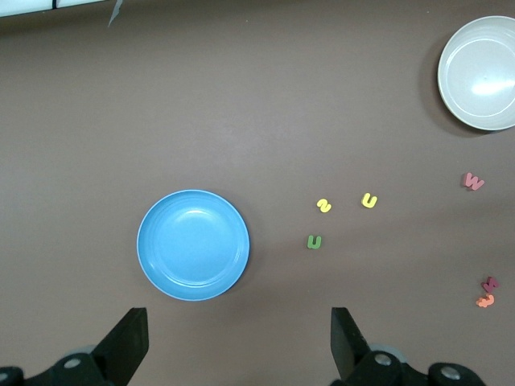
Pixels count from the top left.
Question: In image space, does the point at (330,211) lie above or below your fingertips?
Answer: above

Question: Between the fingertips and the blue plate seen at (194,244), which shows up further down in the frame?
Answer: the fingertips

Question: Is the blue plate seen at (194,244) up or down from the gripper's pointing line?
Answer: down

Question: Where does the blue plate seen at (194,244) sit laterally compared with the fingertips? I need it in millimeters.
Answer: 110 left

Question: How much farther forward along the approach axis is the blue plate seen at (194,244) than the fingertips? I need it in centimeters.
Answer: 39.8

